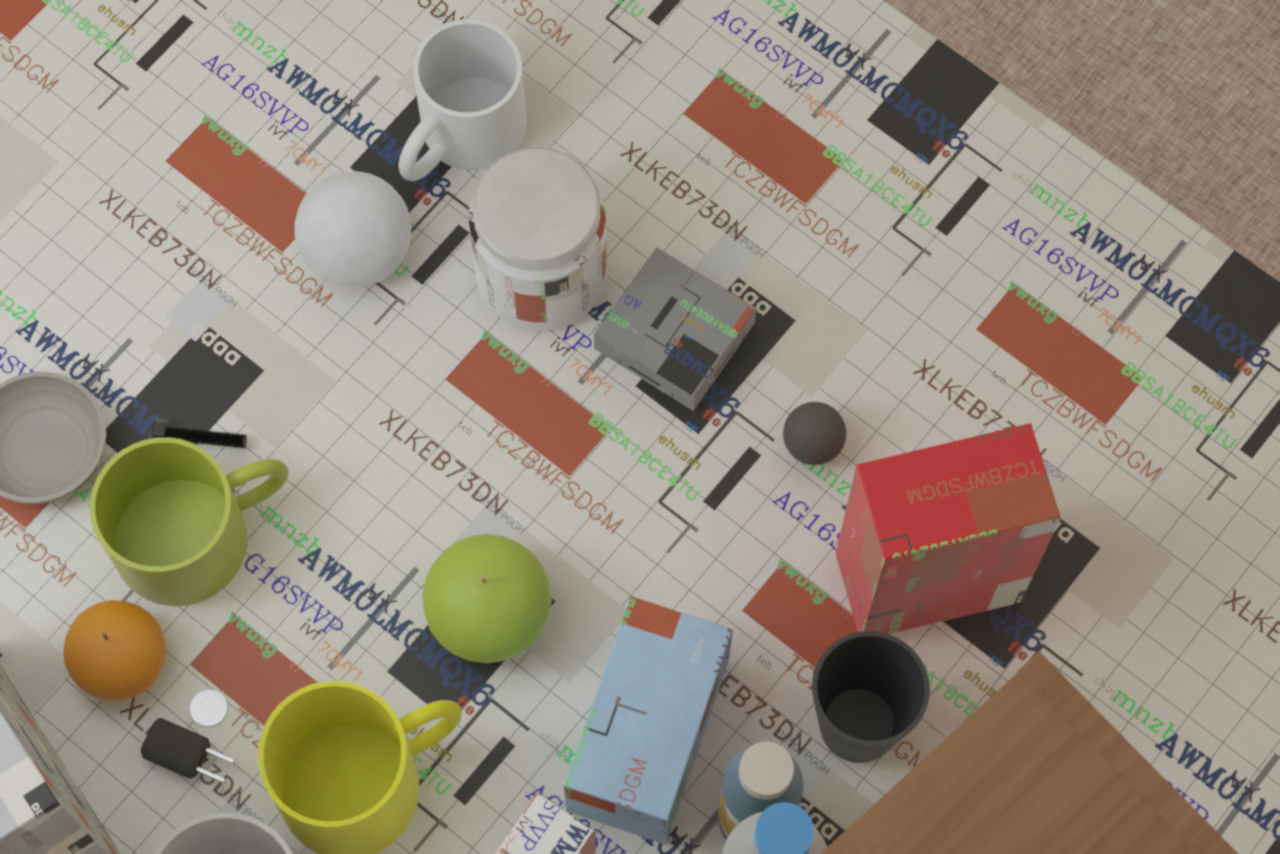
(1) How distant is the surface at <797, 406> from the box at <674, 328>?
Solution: 0.09 metres
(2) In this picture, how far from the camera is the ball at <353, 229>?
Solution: 1.72 metres
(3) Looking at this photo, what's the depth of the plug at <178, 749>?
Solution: 1.67 metres
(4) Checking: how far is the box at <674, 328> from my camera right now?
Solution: 1.75 metres
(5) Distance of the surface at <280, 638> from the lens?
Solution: 1.71 metres
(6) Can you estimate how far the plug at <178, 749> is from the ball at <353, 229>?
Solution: 0.34 metres
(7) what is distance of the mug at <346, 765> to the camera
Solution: 1.68 metres
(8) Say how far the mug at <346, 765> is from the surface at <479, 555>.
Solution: 0.15 metres
